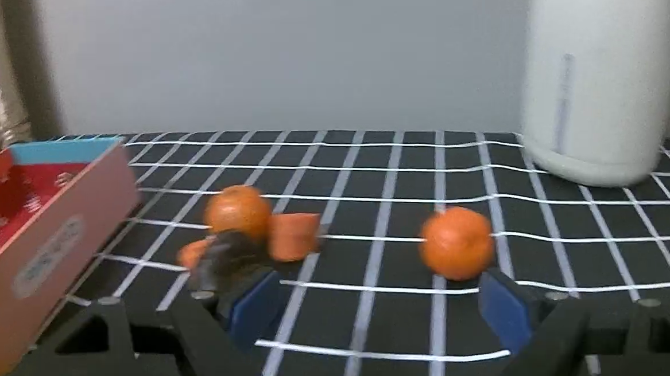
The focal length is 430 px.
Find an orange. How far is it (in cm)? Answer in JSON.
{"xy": [458, 247], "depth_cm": 21.5}
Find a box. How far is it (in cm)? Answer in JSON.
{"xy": [24, 211], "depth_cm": 30.1}
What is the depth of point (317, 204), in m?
0.307
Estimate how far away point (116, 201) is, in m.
0.281
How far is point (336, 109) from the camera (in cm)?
45.3
